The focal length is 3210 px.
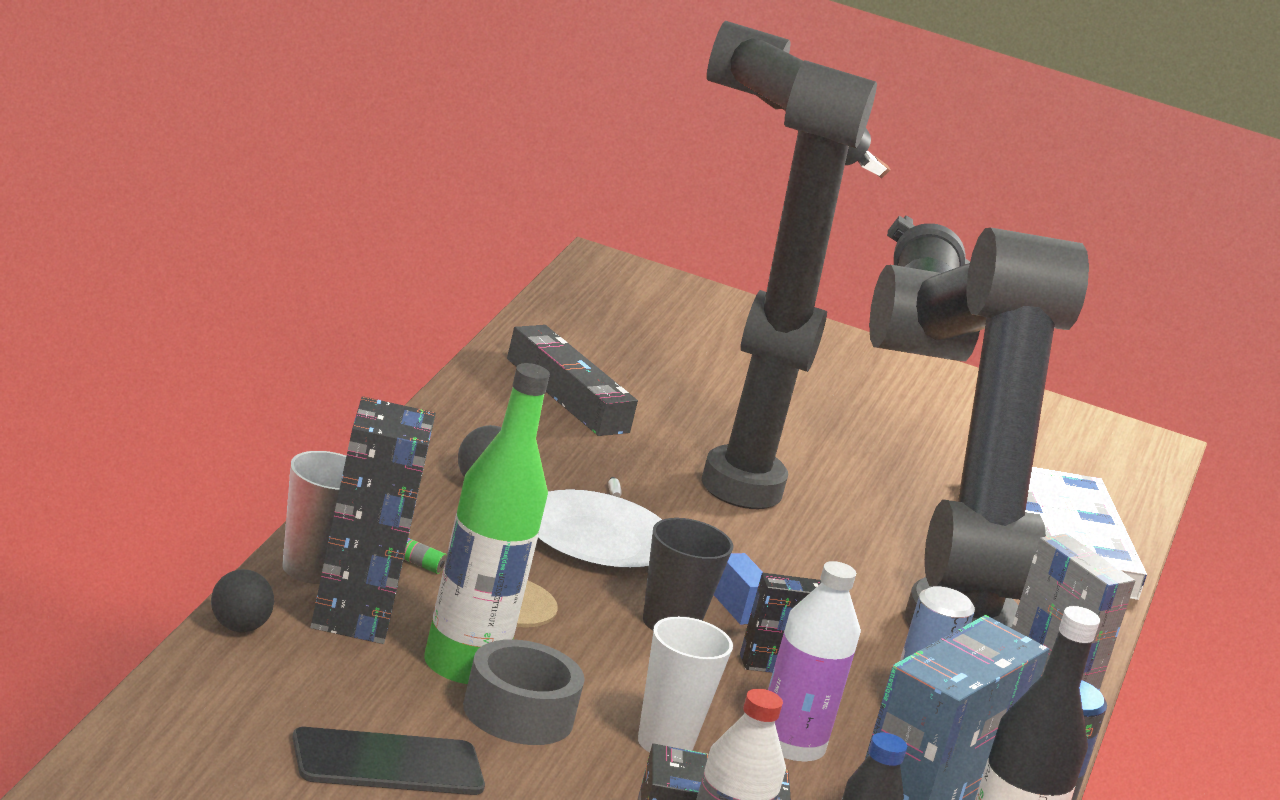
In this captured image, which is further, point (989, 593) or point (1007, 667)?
point (989, 593)

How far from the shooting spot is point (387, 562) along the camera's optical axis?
2.90 meters

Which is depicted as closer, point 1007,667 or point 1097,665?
point 1007,667

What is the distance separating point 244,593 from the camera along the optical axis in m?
2.87

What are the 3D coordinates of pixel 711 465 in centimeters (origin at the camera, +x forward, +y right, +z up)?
(337.4, 7.5, -6.9)

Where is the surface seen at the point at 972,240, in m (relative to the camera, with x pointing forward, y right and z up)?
(6.353, 0.659, 0.316)

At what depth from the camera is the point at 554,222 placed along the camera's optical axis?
593.3cm

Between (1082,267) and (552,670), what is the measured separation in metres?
0.69

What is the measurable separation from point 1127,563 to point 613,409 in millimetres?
570

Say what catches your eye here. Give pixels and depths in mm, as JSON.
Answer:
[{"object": "box", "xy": [372, 519], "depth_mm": 2888}, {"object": "plate", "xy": [598, 528], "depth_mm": 3242}]

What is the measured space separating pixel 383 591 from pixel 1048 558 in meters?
0.64

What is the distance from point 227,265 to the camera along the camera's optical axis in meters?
5.42

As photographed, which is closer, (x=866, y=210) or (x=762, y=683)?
(x=762, y=683)

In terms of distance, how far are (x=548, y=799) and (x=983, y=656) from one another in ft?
1.29

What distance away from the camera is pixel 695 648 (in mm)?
2885

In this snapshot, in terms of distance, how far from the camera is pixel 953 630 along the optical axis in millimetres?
2966

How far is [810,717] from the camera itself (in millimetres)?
2900

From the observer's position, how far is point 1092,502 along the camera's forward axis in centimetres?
350.7
